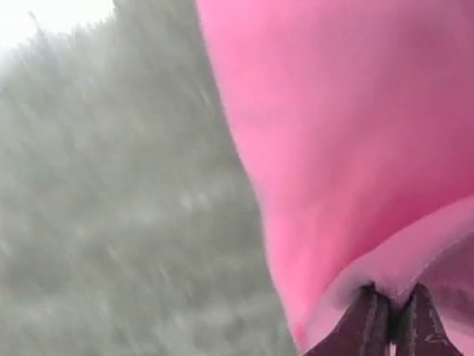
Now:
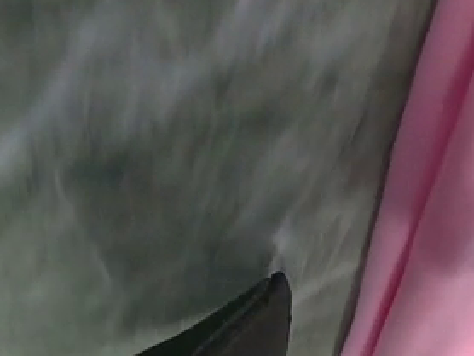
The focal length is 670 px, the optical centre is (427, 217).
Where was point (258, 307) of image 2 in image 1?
on the gripper
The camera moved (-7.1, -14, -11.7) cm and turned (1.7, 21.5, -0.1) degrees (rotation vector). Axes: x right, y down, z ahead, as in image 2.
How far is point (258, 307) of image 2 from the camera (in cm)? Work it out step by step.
Same point in image 1: it moves with the camera, so can't triangulate
Depth by eye ≈ 12.6 cm
